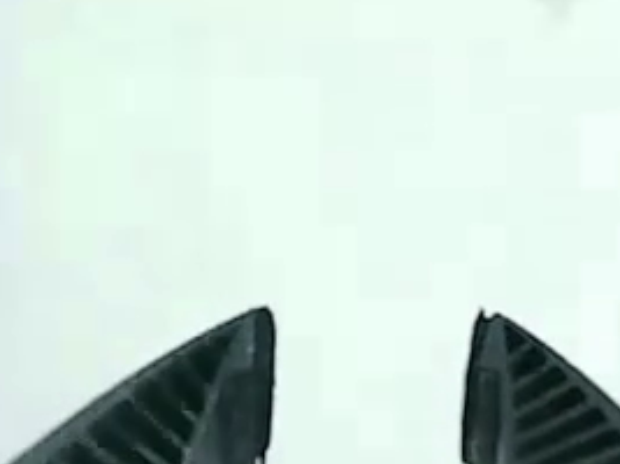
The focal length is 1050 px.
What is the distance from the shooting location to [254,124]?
0.322 metres

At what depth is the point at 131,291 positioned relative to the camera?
284 mm

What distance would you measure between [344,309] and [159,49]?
0.096 metres

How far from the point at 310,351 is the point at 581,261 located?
0.109m

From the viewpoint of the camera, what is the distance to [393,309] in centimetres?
32.0

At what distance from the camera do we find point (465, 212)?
0.345 metres

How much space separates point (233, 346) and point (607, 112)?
291mm

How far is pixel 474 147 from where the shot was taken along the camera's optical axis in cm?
35.7

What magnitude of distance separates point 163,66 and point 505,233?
0.409ft

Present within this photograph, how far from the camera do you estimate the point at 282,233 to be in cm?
31.2

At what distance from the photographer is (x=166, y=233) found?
29.5cm

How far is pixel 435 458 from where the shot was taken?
30.7 cm

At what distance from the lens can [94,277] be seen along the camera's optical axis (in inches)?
11.07

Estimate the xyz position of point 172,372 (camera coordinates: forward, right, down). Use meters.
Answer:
(0.124, -0.016, 0.016)

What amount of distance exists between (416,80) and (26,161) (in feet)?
0.455

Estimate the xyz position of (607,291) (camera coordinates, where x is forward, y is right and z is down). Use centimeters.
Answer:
(35.6, 10.0, 2.0)

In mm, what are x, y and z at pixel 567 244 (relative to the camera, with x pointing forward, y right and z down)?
(357, 87, 4)

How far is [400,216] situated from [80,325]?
11.0cm
